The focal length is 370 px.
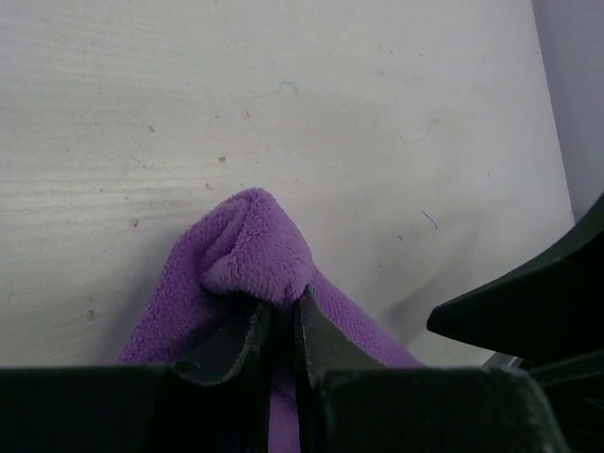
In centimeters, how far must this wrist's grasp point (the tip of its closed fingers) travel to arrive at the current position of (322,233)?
6.5

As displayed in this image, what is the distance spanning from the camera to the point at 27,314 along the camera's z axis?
4.56 inches

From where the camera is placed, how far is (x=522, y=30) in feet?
1.715

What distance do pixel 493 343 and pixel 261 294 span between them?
143 mm

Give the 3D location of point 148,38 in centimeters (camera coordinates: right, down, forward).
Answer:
(-6.7, -8.1, 15.4)

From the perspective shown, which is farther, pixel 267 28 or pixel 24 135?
pixel 267 28

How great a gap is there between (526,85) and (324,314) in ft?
1.781

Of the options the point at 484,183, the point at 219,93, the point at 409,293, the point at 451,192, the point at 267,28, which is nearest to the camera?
the point at 219,93

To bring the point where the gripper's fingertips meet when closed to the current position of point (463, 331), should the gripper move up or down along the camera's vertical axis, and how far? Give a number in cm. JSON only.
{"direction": "down", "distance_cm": 2.9}

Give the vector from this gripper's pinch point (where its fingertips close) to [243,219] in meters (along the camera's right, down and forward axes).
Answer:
(-0.014, -0.028, -0.025)

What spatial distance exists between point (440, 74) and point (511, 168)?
0.164m

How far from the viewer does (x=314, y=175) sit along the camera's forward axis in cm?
20.9

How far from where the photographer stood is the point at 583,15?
22.63 inches

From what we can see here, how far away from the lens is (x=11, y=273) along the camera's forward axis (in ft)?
0.376

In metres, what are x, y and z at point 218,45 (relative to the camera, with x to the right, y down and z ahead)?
(-0.043, -0.089, 0.177)

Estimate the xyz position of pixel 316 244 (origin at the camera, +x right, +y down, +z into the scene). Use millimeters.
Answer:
(5, 8, 204)

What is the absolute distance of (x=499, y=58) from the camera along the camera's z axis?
1.461 feet

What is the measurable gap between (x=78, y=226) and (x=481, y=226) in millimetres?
330

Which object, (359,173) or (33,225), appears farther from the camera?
(359,173)

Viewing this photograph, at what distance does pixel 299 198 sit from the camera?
0.200m

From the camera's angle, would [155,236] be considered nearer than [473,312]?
Yes

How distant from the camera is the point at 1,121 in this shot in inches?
4.64

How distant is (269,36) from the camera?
0.654ft

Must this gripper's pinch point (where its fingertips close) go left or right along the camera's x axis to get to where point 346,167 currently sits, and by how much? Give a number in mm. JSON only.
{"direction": "right", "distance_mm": 32}

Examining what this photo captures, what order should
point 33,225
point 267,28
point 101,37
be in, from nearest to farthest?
point 33,225 < point 101,37 < point 267,28

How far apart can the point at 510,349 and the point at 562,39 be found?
2.072 feet

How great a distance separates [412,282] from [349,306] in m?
0.130
